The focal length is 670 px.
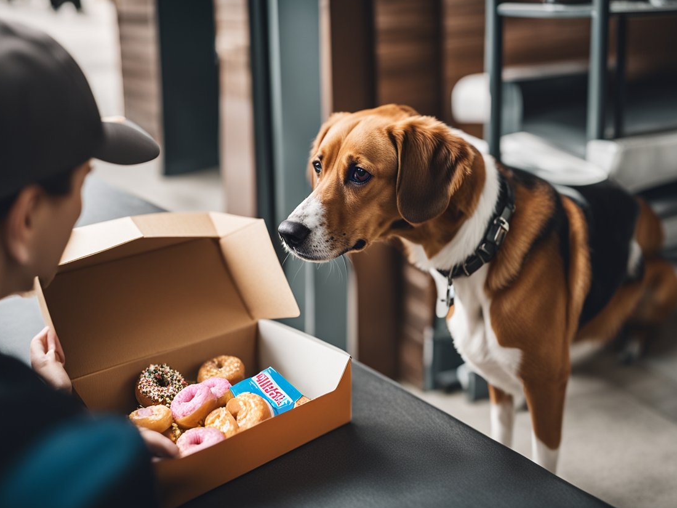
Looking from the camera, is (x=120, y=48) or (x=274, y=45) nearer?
(x=274, y=45)

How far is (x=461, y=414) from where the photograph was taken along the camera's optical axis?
94.1 inches

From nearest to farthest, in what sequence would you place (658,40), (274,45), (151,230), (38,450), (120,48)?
(38,450) < (151,230) < (274,45) < (658,40) < (120,48)

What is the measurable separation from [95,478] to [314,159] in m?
0.96

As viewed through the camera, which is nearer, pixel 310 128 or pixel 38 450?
pixel 38 450

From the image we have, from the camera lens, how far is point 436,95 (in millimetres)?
2505

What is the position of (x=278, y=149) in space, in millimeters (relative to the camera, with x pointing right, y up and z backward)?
(-218, 378, -2440)

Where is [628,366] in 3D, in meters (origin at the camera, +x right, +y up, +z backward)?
(1.15, -0.44, -2.65)

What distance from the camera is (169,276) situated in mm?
1092

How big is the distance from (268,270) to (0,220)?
1.59 feet

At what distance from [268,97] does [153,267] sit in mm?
1494

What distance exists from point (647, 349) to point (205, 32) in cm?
317

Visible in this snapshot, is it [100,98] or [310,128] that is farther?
[100,98]

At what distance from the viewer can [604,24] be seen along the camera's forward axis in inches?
72.5

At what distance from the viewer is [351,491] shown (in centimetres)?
78

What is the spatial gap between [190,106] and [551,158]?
2.97 m

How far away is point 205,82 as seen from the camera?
4.47 metres

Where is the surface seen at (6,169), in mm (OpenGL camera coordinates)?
(-271, 69, -550)

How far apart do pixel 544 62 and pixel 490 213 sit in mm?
1849

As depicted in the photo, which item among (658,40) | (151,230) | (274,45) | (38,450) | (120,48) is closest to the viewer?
(38,450)

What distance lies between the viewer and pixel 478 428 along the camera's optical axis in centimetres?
225

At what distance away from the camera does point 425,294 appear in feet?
8.23

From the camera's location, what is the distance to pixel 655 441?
218 cm
